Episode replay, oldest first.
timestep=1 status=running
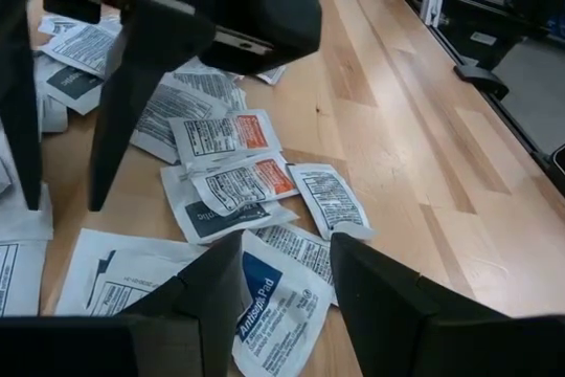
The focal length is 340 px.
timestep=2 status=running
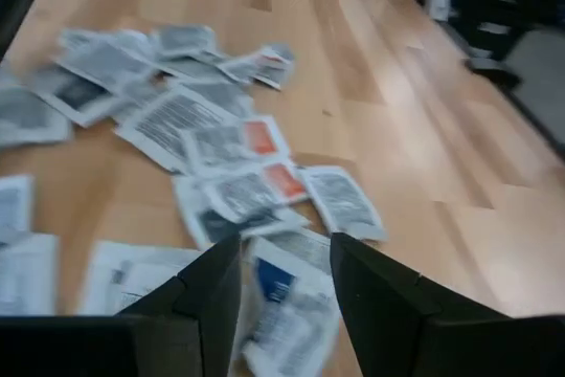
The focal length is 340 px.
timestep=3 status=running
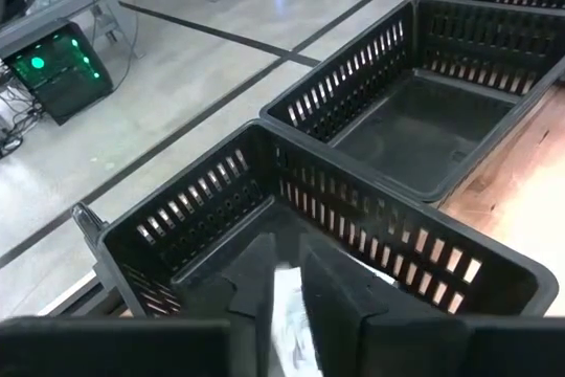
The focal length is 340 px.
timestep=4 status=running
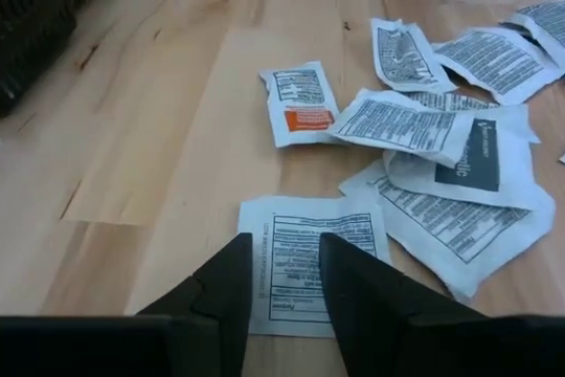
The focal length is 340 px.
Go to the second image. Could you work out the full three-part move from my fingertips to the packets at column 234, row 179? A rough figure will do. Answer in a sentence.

You'd move 2 cm left, 0 cm up and 7 cm forward.

